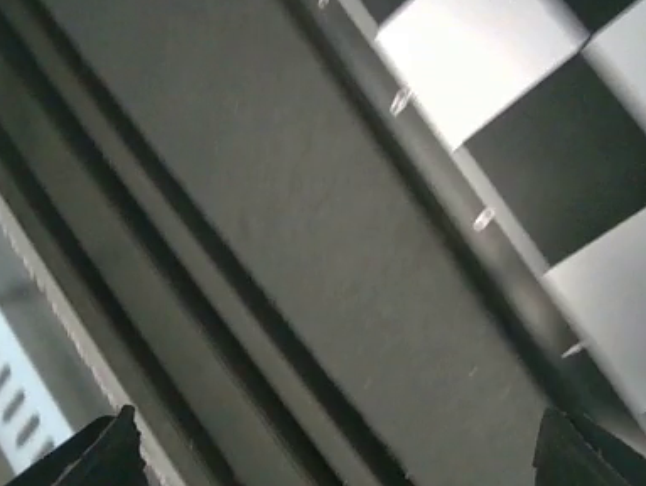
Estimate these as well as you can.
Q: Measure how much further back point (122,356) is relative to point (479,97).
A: 8.0 cm.
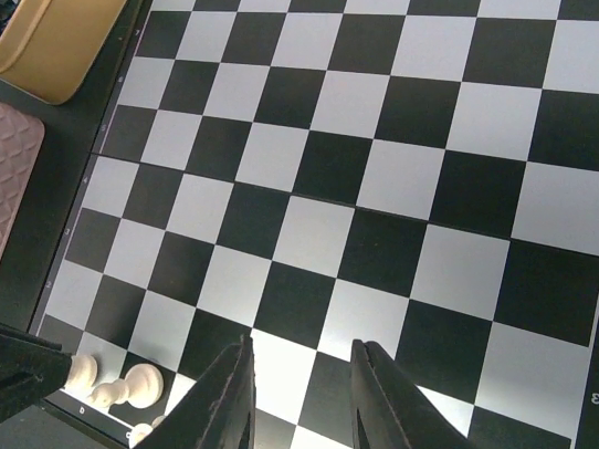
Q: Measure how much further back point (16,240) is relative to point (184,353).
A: 7.7 cm.
